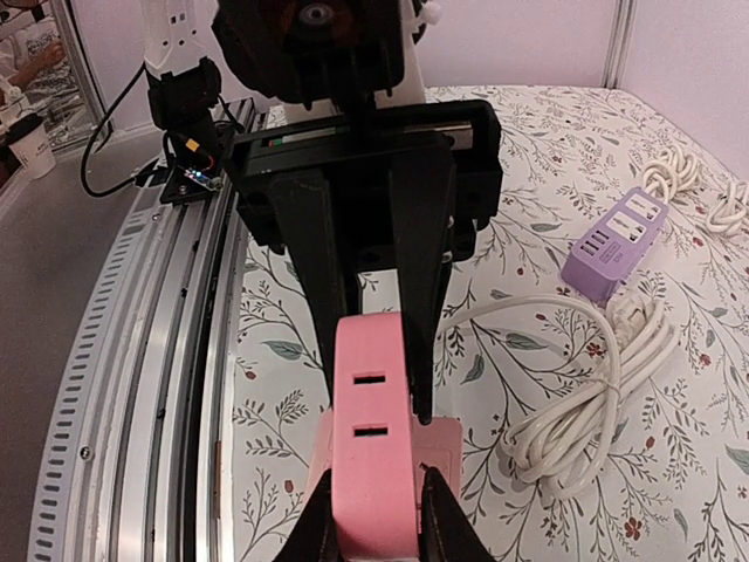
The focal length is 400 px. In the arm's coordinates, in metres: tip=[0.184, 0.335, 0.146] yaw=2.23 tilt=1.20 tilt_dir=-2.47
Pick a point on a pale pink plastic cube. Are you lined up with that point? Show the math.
Pale pink plastic cube: pixel (442, 451)
Spot straight below the gripper: (380, 484)
Error right in the picture ~ 0.022 m
Error up in the picture ~ 0.023 m
Picture right, in the arm's axes = (cos(yaw), sin(yaw)) = (cos(2.23), sin(2.23)) = (-0.612, 0.790)
Picture up, in the arm's axes = (-sin(yaw), cos(yaw)) = (-0.790, -0.612)
Move = error right * picture right + error up * picture up = 0.022 * (-0.612, 0.790) + 0.023 * (-0.790, -0.612) = (-0.032, 0.003) m
Target = tip + move = (0.184, 0.335) + (-0.032, 0.003) = (0.152, 0.338) m
Distance to move = sqrt((-0.032)**2 + 0.003**2) = 0.032 m
Lined up (within 0.02 m)? 0.032 >= 0.02, so no
